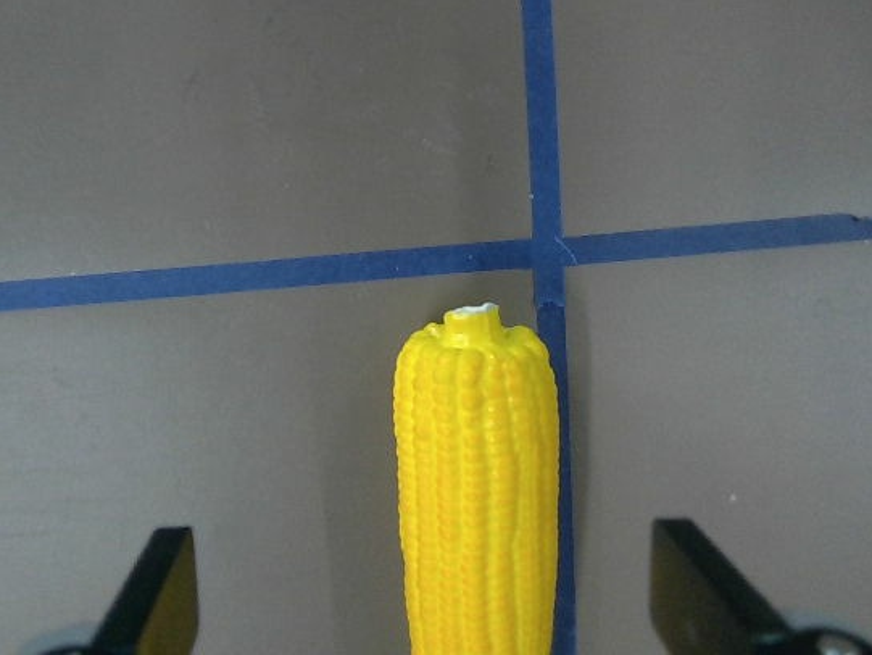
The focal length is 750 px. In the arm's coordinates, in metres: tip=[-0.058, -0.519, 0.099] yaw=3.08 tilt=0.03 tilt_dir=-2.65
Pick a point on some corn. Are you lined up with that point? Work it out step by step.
Corn: pixel (476, 384)
Where the gripper would land: (398, 440)
Gap right in the image ≈ 0.022 m
Gap up in the image ≈ 0.019 m
Image right, in the arm's axes = (cos(yaw), sin(yaw)) = (cos(3.08), sin(3.08)) = (-0.998, 0.062)
Image up, in the arm's axes = (-sin(yaw), cos(yaw)) = (-0.062, -0.998)
Move = gap right × image right + gap up × image up = 0.022 × (-0.998, 0.062) + 0.019 × (-0.062, -0.998) = (-0.023, -0.018) m
Goal = tip + move = (-0.058, -0.519) + (-0.023, -0.018) = (-0.081, -0.537) m
Distance to move = √((-0.023)² + (-0.018)²) = 0.029 m
Lined up (within 0.02 m)? 0.029 ≥ 0.02, so no
